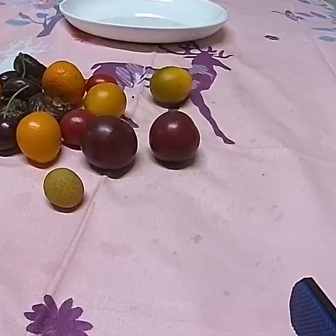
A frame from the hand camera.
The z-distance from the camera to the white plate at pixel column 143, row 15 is fifty-six centimetres.
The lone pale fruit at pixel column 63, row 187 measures three centimetres across.
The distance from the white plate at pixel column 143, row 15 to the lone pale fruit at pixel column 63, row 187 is forty-three centimetres.
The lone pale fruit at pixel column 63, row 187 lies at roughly twenty-three centimetres from the camera.
